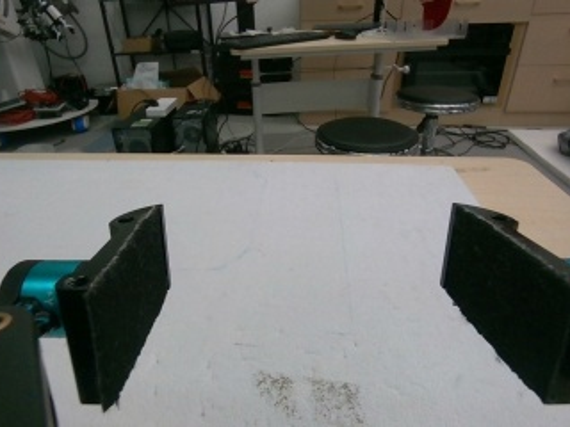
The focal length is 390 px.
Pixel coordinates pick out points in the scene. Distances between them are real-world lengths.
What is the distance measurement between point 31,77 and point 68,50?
1.538 ft

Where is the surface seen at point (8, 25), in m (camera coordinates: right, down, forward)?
(-1.722, -1.170, 2.300)

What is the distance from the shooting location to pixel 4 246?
0.995 feet

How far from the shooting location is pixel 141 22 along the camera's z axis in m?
3.087

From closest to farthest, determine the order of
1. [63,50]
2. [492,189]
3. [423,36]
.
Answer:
[492,189] < [423,36] < [63,50]

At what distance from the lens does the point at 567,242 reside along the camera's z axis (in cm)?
33.0

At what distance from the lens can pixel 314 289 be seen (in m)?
0.256

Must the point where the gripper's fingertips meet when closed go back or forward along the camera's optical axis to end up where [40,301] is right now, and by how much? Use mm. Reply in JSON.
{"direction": "back", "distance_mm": 41}

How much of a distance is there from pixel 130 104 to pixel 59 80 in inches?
30.05

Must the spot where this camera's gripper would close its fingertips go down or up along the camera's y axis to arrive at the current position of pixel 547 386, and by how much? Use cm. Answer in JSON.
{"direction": "down", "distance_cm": 2.5}

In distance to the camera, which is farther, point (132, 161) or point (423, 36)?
point (423, 36)

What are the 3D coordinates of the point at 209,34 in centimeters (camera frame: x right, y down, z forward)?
(-58.6, -138.2, 294.9)

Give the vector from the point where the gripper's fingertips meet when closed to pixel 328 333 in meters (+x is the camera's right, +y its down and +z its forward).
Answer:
(0.022, 0.062, 0.110)

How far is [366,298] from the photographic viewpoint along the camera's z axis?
0.249 metres

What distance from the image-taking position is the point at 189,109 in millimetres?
1823

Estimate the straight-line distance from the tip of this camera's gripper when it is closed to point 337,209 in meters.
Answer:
0.240

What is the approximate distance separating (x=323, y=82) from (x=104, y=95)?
6.530ft

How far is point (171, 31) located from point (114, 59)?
21.20 inches

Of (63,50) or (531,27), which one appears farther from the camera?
(63,50)

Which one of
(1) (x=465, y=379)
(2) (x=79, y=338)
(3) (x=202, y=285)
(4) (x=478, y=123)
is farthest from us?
(4) (x=478, y=123)

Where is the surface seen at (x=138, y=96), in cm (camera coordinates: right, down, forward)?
(-98.2, -78.0, 253.0)

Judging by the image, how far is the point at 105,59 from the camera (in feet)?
10.042

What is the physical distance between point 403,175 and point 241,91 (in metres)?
2.529

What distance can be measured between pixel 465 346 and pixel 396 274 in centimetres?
6.6

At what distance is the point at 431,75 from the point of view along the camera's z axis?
256.3cm

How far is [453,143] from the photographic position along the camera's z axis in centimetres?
238.4

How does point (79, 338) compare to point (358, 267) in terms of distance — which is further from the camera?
point (358, 267)
